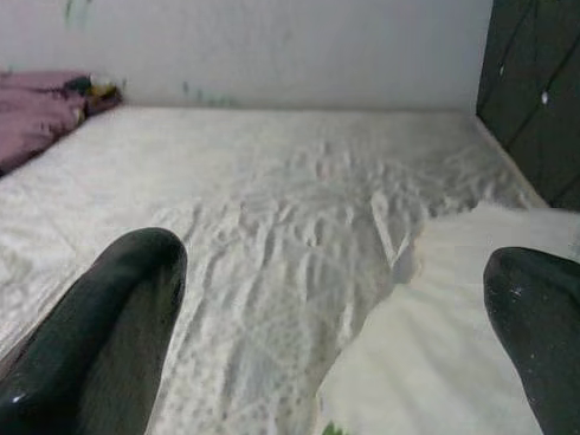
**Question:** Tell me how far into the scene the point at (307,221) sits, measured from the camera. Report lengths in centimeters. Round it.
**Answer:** 85 centimeters from the camera.

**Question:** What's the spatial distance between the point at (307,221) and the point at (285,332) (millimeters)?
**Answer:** Close to 277 millimeters.

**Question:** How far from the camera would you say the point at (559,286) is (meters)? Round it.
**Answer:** I'd say 0.08 meters.

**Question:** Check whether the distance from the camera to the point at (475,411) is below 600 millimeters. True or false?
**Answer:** True

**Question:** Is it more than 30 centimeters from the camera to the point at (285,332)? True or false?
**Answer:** True

